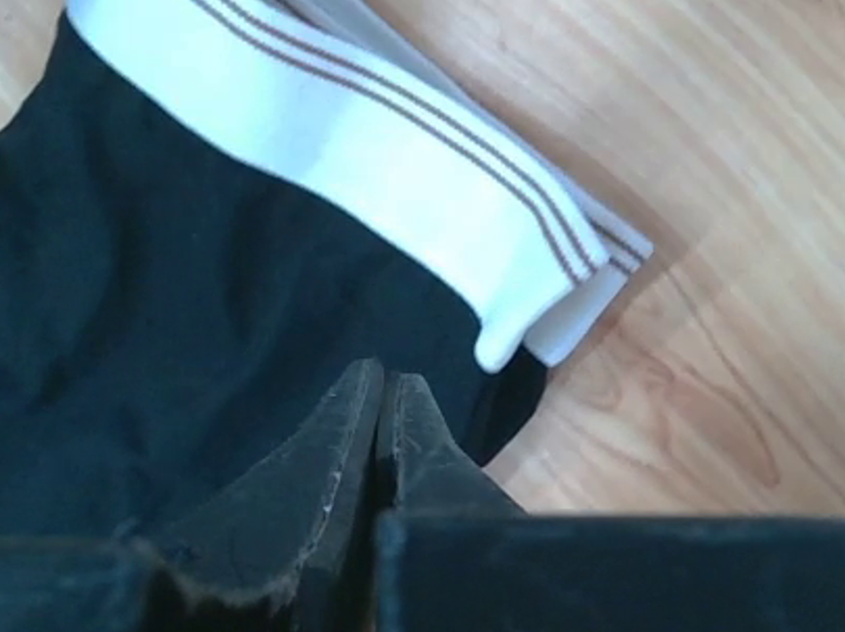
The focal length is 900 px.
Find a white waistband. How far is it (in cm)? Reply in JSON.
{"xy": [218, 17], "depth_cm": 18.2}
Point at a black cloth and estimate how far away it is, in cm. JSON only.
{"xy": [145, 303], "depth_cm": 23.2}
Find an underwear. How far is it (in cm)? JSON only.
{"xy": [255, 211], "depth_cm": 22.0}
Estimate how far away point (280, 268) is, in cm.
22.0
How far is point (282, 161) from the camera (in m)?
0.199
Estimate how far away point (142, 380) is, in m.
0.235
